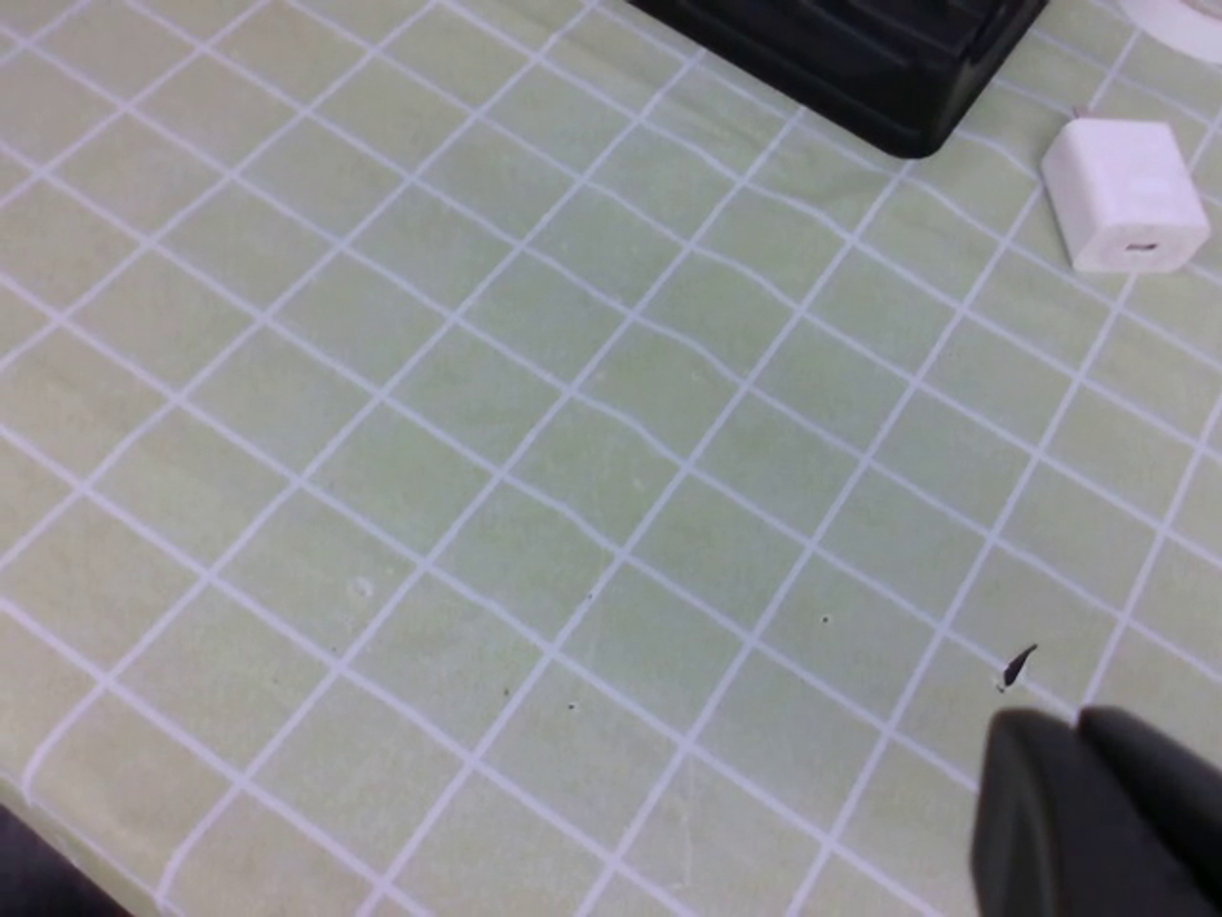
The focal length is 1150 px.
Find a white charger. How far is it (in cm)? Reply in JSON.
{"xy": [1125, 190], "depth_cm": 44.1}
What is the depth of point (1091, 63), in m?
0.512
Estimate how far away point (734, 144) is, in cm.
45.7
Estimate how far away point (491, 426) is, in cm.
38.2
